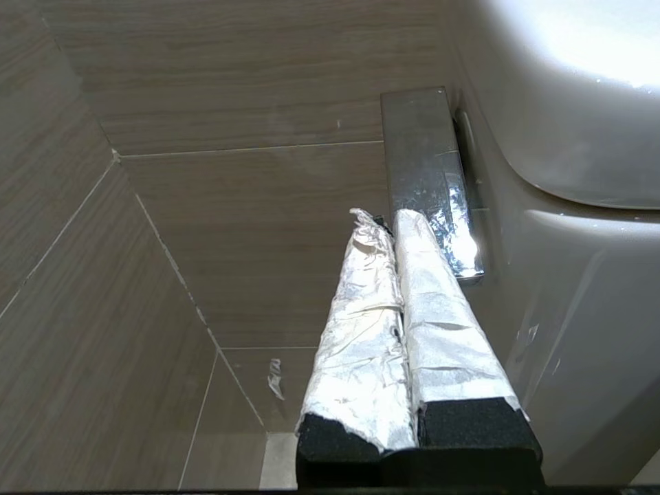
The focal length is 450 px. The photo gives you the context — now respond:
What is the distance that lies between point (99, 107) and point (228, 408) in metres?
0.50

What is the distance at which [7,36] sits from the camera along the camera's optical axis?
1.066 feet

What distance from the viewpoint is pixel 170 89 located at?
35.7 cm

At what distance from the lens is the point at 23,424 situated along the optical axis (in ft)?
1.04

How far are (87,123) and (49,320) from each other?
16.1 cm

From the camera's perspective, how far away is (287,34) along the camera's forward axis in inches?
12.95

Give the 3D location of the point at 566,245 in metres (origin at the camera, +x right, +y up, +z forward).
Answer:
(0.056, 0.000, 0.104)

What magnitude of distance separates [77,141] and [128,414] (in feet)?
0.86

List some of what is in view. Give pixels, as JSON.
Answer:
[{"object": "chrome flush lever", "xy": [426, 158]}]

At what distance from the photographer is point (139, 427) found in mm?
464

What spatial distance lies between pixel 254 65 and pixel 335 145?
0.09 m

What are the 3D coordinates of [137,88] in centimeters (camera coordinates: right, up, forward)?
(-15.0, 12.4, 35.6)

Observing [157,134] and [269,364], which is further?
[269,364]

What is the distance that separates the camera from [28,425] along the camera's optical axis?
0.32 m

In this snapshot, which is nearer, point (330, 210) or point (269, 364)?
point (330, 210)

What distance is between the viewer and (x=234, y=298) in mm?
533

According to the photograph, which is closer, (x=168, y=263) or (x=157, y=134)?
(x=157, y=134)

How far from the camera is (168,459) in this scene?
517mm
